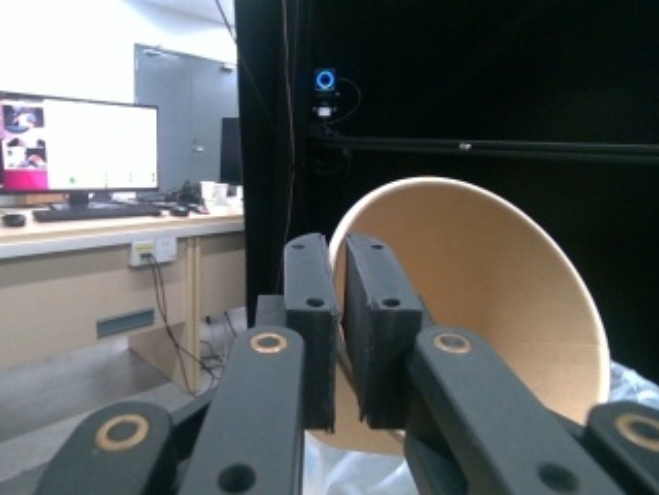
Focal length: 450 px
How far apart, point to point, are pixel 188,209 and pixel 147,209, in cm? The distance is about 16.2 centimeters.
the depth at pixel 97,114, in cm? Roughly 162.9 centimeters from the viewpoint.
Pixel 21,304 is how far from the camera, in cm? Pixel 21,304 sits about 125.8 centimeters away.
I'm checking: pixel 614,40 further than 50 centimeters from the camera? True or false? True.
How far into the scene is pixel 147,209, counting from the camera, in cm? Approximately 171.5 centimeters.
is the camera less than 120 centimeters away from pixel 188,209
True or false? False.
